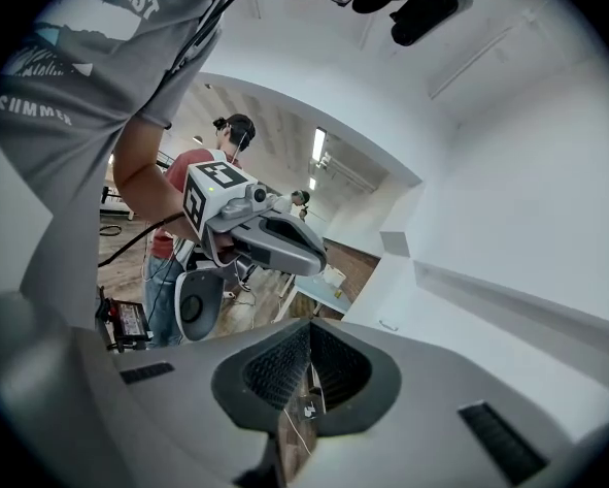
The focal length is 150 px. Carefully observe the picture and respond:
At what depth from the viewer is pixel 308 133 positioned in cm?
325.6

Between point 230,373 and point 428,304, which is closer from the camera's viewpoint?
point 230,373

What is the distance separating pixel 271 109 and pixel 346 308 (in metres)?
4.329

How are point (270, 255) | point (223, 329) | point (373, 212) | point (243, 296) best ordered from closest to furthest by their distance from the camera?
1. point (270, 255)
2. point (223, 329)
3. point (243, 296)
4. point (373, 212)

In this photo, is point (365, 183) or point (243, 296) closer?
point (243, 296)

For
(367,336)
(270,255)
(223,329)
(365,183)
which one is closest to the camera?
(367,336)

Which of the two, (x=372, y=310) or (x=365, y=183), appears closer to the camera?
(x=372, y=310)

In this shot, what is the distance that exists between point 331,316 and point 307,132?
387.8 cm

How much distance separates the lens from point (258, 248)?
154mm

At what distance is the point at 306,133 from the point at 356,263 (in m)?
3.196

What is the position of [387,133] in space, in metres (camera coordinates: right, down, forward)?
(0.644, -0.864, 0.979)

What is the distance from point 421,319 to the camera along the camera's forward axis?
2.553 ft

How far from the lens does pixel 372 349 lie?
0.221 ft

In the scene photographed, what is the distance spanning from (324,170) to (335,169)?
0.725 metres

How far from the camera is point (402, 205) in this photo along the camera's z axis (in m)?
1.173

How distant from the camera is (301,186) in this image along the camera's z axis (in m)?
5.366

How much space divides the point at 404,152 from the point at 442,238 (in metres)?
0.726

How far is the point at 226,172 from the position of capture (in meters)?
0.175

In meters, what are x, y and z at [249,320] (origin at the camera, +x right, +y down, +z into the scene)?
(-0.625, 0.866, 1.621)

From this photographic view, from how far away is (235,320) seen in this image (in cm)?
149.2

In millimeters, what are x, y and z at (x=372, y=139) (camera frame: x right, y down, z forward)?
(503, -782, 985)

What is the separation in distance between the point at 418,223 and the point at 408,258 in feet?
0.871

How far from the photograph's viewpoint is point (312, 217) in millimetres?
5416
